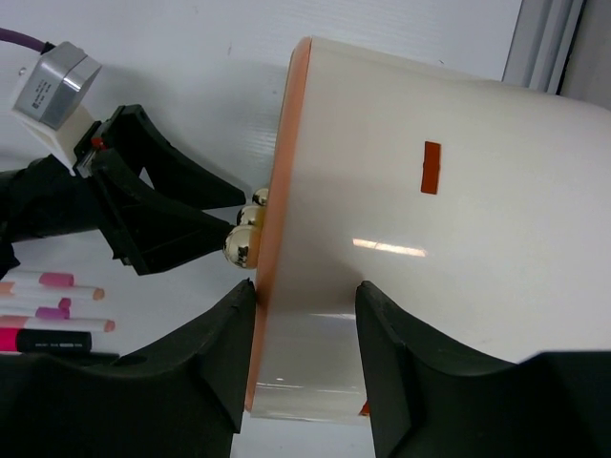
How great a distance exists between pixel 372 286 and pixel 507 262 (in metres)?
0.059

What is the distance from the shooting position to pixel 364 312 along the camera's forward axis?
0.421 feet

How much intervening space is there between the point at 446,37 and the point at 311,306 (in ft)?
1.092

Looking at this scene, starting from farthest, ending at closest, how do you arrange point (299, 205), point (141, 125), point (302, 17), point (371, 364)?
point (302, 17), point (141, 125), point (299, 205), point (371, 364)

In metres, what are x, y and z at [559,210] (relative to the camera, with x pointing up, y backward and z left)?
(0.010, -0.153, -0.102)

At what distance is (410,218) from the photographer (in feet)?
0.478

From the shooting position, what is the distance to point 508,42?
36.4 cm

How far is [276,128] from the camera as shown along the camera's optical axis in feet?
1.232

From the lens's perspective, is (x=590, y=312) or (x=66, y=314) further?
(x=66, y=314)

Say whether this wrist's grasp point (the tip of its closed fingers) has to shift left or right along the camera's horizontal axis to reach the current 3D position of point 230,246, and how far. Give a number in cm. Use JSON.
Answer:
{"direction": "left", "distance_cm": 3.8}

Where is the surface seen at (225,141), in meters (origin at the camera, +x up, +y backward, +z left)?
(0.092, -0.377, 0.087)

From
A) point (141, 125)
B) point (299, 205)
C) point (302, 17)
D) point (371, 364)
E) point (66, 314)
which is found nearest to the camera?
point (371, 364)

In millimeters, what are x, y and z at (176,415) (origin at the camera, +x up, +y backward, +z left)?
(-29, -60, 22)

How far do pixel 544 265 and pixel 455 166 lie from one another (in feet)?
0.181

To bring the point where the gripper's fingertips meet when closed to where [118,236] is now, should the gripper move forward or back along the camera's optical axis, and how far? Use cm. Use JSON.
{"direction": "forward", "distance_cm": 11.8}

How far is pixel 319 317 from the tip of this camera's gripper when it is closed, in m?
0.013

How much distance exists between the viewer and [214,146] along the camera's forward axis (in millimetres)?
377

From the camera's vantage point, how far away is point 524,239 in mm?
151

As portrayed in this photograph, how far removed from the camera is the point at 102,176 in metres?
0.240

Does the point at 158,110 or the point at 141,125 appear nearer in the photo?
the point at 141,125

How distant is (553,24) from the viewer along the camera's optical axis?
0.372 m

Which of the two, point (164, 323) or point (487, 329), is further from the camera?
point (164, 323)

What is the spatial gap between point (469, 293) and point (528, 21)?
35.0 centimetres

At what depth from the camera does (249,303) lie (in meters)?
0.131

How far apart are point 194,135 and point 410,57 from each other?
0.226 metres

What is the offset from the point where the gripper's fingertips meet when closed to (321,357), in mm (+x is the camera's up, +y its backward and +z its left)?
(-30, -7, -6)
